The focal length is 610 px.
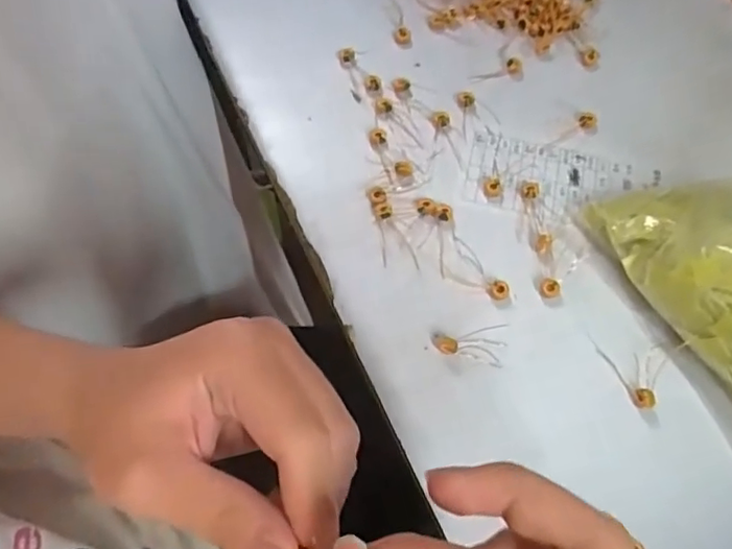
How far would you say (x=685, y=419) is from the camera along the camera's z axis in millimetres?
332

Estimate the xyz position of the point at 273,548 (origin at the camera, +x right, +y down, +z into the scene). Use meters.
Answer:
(-0.027, 0.081, 0.180)

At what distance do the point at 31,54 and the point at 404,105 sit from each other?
0.760 feet

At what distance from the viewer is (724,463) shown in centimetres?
32.2

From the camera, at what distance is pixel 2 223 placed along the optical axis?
402 mm

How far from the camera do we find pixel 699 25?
19.02 inches

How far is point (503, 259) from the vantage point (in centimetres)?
37.8

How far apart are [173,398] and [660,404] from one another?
0.264 meters

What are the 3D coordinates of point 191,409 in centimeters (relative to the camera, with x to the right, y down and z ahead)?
(-5.8, 4.5, 20.3)

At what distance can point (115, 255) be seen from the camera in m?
0.471

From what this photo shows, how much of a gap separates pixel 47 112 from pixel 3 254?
0.331ft

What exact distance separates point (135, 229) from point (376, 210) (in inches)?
8.26

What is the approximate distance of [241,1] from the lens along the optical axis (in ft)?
1.559

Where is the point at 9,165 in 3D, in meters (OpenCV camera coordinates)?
(-0.227, -0.070, 0.388)

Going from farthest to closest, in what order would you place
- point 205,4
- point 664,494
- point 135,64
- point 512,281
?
point 205,4 > point 135,64 > point 512,281 > point 664,494

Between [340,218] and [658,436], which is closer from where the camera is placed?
[658,436]

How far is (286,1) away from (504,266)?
27.1cm

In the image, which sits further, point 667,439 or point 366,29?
point 366,29

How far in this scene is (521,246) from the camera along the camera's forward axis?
383mm

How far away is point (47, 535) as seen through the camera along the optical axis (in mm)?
279

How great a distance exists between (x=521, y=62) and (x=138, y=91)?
0.904 ft

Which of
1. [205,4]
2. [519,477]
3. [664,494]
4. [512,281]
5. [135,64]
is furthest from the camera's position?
[205,4]

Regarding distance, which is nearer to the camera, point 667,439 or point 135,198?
point 667,439
